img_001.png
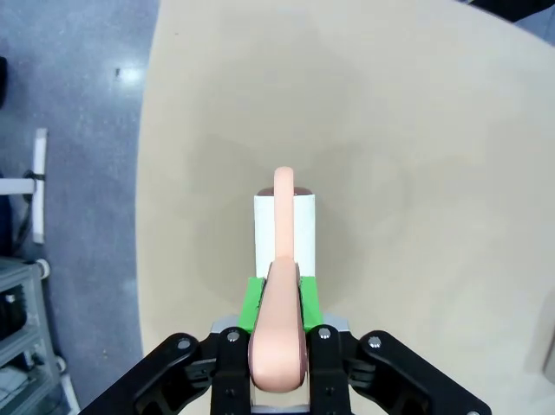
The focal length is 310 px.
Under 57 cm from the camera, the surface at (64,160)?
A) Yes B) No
B
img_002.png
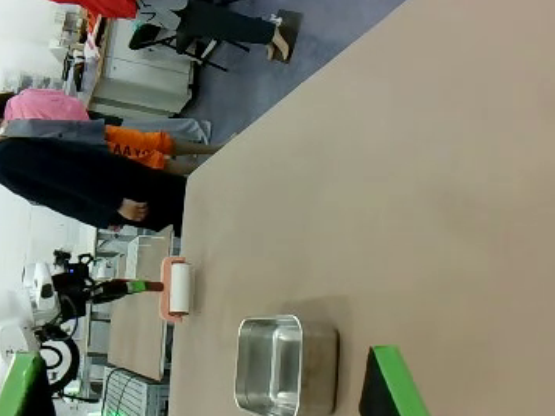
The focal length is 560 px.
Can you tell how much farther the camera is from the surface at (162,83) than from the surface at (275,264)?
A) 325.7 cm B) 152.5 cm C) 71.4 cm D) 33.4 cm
A
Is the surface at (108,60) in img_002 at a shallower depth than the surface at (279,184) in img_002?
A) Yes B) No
B
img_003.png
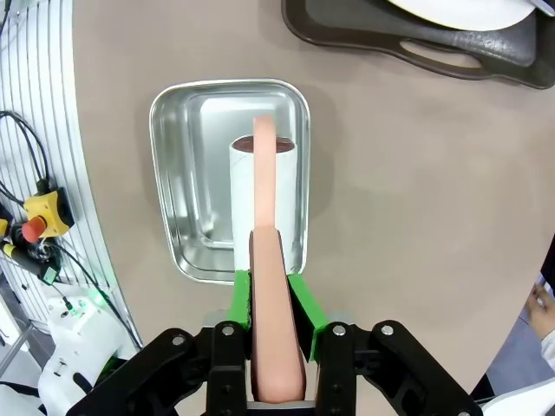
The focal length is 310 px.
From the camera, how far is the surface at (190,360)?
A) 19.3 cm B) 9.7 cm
B
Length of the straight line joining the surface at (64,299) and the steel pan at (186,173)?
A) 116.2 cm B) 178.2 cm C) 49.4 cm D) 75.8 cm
C
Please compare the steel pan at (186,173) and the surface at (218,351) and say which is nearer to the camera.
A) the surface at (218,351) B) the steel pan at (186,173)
A
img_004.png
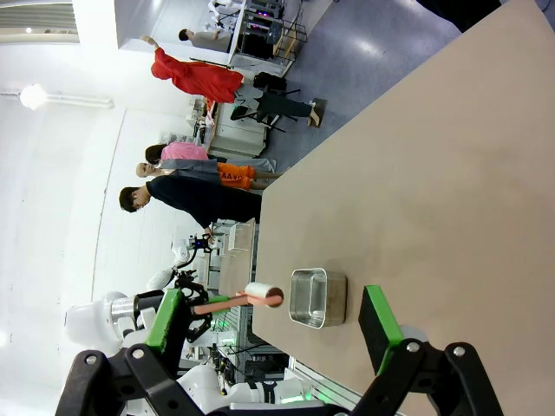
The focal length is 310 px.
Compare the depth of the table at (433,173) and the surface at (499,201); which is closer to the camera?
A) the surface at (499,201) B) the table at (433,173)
A
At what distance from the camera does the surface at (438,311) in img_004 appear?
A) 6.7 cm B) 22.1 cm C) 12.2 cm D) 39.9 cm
D
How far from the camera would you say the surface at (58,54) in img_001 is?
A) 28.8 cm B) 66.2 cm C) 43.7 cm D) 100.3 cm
D
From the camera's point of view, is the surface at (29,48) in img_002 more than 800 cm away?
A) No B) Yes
A
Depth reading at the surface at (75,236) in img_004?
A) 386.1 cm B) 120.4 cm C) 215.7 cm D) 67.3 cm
A
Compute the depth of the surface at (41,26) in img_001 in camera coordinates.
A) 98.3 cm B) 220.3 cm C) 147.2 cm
A
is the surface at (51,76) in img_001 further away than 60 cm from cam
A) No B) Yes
B
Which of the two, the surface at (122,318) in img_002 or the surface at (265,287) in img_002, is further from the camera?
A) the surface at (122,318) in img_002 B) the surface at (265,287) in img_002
A
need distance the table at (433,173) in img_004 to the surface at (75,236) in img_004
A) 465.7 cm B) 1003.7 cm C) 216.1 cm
A
